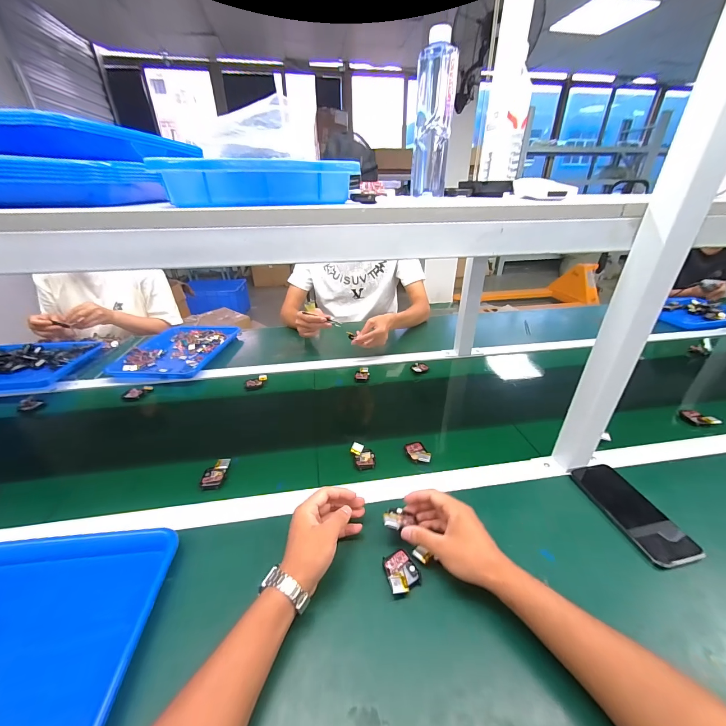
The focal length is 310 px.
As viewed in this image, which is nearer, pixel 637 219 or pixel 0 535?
pixel 637 219

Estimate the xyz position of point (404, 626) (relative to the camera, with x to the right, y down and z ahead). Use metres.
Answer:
(0.047, 0.298, 0.356)

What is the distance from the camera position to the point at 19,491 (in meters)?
0.504

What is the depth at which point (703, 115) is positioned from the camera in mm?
314

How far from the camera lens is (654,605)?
0.361 metres

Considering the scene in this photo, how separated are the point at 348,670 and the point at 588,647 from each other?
0.231 metres

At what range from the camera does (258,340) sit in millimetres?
1029

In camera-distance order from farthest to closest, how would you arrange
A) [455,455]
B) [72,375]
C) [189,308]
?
1. [189,308]
2. [455,455]
3. [72,375]

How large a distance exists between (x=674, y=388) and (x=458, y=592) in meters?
1.638

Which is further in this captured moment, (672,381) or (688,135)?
(672,381)

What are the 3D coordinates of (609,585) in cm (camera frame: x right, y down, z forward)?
(30.0, 27.1, 38.3)

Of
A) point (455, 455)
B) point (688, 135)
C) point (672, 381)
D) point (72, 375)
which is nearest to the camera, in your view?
point (688, 135)

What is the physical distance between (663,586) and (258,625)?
18.46 inches

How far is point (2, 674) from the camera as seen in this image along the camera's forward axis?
321 millimetres

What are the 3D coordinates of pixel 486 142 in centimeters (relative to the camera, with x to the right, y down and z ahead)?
(22.9, -40.9, 58.5)

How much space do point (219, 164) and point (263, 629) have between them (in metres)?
0.464

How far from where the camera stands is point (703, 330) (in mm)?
1026

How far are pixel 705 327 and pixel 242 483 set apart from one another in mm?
1438

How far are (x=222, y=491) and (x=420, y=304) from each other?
31.49 inches

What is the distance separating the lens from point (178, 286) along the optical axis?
2.309m

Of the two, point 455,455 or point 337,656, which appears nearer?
point 337,656

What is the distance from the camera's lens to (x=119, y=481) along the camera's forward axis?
56.6cm

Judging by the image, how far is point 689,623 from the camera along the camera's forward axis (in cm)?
35.1
